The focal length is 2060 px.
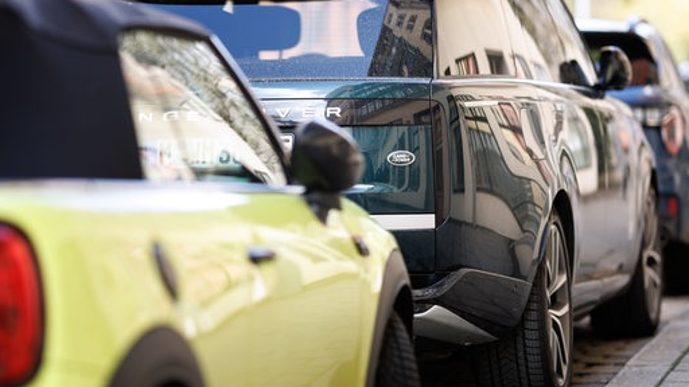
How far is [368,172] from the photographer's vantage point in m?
7.42

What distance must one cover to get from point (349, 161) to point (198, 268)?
1114mm

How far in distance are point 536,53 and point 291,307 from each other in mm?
4131

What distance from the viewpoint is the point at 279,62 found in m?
7.67

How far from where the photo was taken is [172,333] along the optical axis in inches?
154

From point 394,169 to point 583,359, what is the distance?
10.4ft

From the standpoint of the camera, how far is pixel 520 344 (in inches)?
317

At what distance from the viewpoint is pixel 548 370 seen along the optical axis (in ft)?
26.8

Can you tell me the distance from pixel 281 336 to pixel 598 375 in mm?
5125

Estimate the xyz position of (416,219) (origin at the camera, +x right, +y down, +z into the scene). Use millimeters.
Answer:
(260, 95, 7422)

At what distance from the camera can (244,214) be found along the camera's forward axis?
465 centimetres

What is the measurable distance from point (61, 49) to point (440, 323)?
3.82m

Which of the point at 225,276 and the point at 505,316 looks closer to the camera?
the point at 225,276

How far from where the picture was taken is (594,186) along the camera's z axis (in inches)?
361

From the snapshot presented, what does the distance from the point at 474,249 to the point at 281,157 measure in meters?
2.25

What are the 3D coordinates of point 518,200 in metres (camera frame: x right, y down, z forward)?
(0.66, 0.03, 7.74)

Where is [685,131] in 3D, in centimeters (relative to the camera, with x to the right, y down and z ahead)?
(225, -41, 1358)

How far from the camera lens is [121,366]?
12.0 ft

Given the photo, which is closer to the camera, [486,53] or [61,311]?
[61,311]

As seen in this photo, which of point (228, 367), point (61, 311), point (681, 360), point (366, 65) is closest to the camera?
point (61, 311)

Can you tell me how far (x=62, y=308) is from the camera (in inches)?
138

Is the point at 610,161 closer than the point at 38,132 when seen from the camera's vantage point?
No

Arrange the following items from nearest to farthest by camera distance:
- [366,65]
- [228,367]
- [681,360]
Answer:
[228,367] → [366,65] → [681,360]
